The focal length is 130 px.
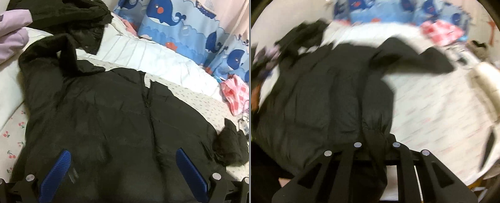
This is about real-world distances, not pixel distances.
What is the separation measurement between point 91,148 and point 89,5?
0.582 metres

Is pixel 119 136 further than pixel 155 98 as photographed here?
No

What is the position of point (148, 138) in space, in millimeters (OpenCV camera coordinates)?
(48, 73, 250)

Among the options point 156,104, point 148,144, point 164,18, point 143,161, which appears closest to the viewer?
point 143,161

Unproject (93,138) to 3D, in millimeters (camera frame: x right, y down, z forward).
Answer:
(-51, 61, 205)

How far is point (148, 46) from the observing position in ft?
2.431

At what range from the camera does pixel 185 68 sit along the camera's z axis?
71.5cm

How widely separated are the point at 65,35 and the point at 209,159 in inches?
18.73

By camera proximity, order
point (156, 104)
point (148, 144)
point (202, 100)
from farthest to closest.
point (202, 100) > point (156, 104) > point (148, 144)

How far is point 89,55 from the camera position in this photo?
0.516 metres

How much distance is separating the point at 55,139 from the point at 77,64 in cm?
18.8

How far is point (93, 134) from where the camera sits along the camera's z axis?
8.34 inches

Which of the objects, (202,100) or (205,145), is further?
(202,100)

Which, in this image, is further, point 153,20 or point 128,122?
point 153,20

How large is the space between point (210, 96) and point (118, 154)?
706mm

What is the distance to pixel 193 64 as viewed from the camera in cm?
79.1

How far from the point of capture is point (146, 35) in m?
0.832

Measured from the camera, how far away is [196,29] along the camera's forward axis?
0.755 metres

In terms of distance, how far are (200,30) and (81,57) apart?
0.882m

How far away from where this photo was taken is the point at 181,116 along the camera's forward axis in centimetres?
36.4

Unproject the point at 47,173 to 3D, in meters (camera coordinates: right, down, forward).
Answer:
(-0.053, 0.048, 0.067)

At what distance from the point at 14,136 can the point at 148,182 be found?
0.253 meters

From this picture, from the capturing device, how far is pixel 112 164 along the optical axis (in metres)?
0.180
